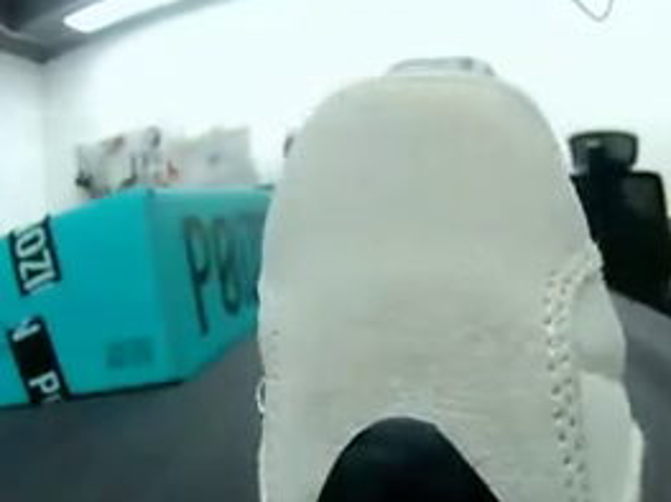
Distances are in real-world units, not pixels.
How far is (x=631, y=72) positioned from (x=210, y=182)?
254.8 centimetres

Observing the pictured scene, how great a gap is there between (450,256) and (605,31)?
3.523 meters

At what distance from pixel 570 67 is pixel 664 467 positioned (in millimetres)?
3271

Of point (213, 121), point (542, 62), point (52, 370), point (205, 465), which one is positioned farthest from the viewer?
point (213, 121)

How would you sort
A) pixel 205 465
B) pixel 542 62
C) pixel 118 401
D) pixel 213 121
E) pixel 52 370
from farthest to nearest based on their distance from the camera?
pixel 213 121
pixel 542 62
pixel 52 370
pixel 118 401
pixel 205 465

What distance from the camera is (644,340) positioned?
31.2 centimetres

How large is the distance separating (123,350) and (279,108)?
2.956 metres

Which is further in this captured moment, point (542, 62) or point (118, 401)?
point (542, 62)

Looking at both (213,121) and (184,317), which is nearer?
(184,317)

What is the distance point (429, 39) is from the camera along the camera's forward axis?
120.40 inches

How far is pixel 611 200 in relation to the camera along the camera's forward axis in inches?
71.05

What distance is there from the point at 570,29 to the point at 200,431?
334.8cm

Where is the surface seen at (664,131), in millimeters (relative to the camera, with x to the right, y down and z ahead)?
(1948, -853, 2855)

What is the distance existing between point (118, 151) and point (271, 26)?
4.111 ft

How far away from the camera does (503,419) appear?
6.0cm

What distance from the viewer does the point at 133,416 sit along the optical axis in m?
0.352

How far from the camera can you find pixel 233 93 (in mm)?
3265

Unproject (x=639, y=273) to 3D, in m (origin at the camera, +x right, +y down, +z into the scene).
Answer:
(1.143, 0.050, 1.826)

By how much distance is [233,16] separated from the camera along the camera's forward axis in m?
3.260

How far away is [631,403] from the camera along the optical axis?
221 mm

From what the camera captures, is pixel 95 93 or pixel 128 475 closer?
pixel 128 475

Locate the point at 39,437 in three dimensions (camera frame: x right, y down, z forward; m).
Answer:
(-0.229, 0.118, 0.343)

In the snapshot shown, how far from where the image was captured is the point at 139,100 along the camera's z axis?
3.399 meters
